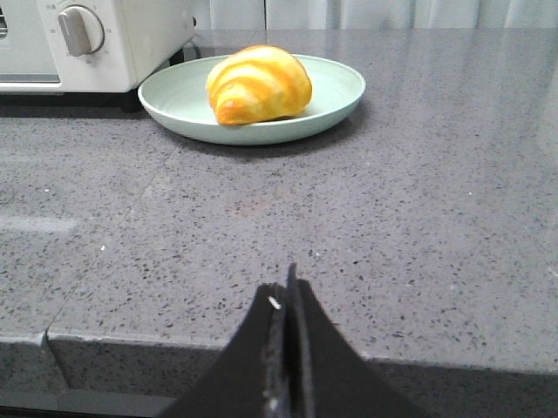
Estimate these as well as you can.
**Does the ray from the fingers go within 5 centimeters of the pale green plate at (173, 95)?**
Nope.

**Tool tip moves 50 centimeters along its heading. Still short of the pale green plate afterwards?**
Nope.

